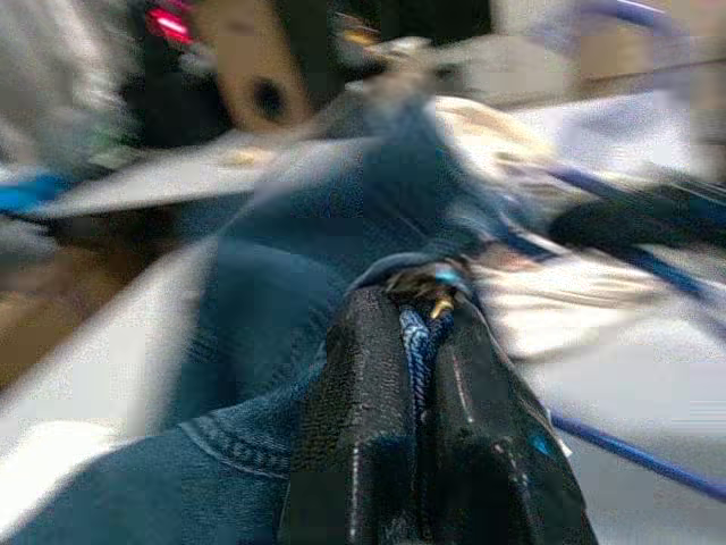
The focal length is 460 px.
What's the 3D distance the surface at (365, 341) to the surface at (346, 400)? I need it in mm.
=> around 11 mm
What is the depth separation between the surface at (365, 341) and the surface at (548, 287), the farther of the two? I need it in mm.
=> around 322 mm
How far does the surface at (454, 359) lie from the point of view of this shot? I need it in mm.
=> around 69 mm
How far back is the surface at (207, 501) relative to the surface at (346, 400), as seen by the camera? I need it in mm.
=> around 30 mm
